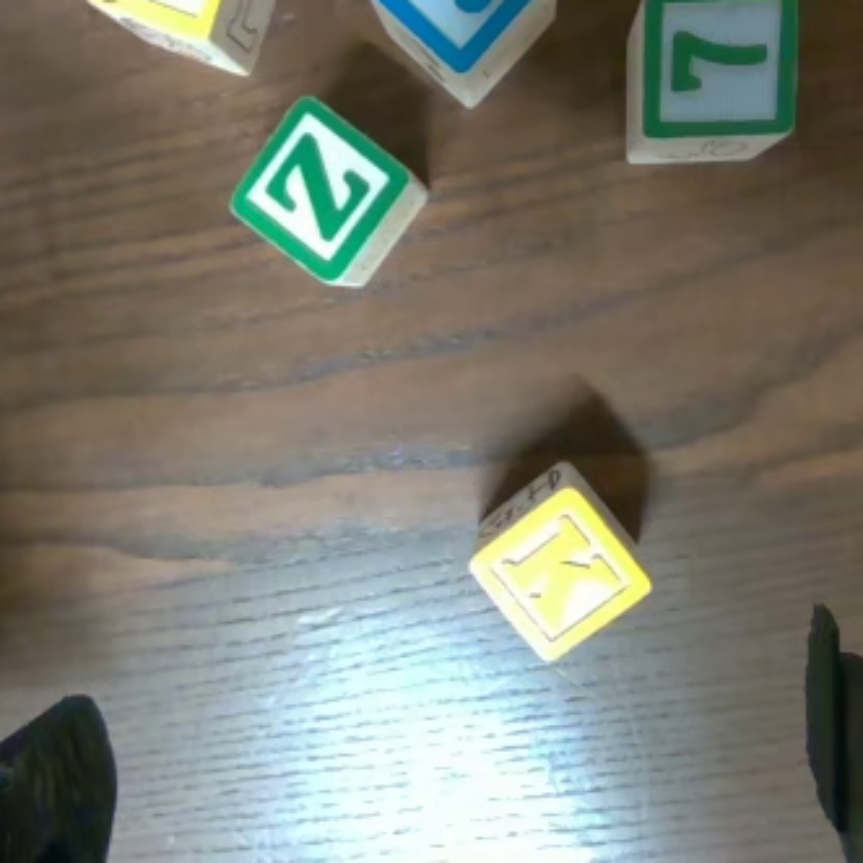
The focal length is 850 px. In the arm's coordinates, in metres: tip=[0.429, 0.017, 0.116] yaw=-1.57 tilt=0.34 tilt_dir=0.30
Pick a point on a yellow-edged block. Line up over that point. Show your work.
Yellow-edged block: pixel (557, 570)
Going straight down, the gripper lands at: (482, 554)
Offset right in the image ≈ 0.017 m
Offset up in the image ≈ -0.003 m
Image right, in the arm's axes = (cos(yaw), sin(yaw)) = (cos(-1.57), sin(-1.57)) = (0.001, -1.000)
Image up, in the arm's axes = (-sin(yaw), cos(yaw)) = (1.000, 0.001)
Move = offset right · image right + offset up · image up = 0.017 · (0.001, -1.000) + (-0.003) · (1.000, 0.001) = (-0.003, -0.017) m
Target = tip + move = (0.429, 0.017) + (-0.003, -0.017) = (0.426, 0.000) m
Length of the move = √((-0.003)² + (-0.017)²) = 0.017 m
Lined up already (within 0.02 m)? 0.017 < 0.02, so yes
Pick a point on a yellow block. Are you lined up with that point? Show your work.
Yellow block: pixel (175, 14)
Going straight down, the gripper lands at: (482, 554)
Offset right in the image ≈ -0.065 m
Offset up in the image ≈ 0.116 m
Image right, in the arm's axes = (cos(yaw), sin(yaw)) = (cos(-1.57), sin(-1.57)) = (0.001, -1.000)
Image up, in the arm's axes = (-sin(yaw), cos(yaw)) = (1.000, 0.001)
Move = offset right · image right + offset up · image up = -0.065 · (0.001, -1.000) + 0.116 · (1.000, 0.001) = (0.116, 0.065) m
Target = tip + move = (0.429, 0.017) + (0.116, 0.065) = (0.545, 0.082) m
Length of the move = √(0.116² + 0.065²) = 0.133 m
Lined up (within 0.02 m)? 0.133 ≥ 0.02, so no
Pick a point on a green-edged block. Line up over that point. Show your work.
Green-edged block: pixel (331, 198)
Going straight down, the gripper lands at: (482, 554)
Offset right in the image ≈ -0.033 m
Offset up in the image ≈ 0.077 m
Image right, in the arm's axes = (cos(yaw), sin(yaw)) = (cos(-1.57), sin(-1.57)) = (0.001, -1.000)
Image up, in the arm's axes = (-sin(yaw), cos(yaw)) = (1.000, 0.001)
Move = offset right · image right + offset up · image up = -0.033 · (0.001, -1.000) + 0.077 · (1.000, 0.001) = (0.077, 0.033) m
Target = tip + move = (0.429, 0.017) + (0.077, 0.033) = (0.506, 0.050) m
Length of the move = √(0.077² + 0.033²) = 0.084 m
Lined up already (within 0.02 m)? 0.084 ≥ 0.02, so no
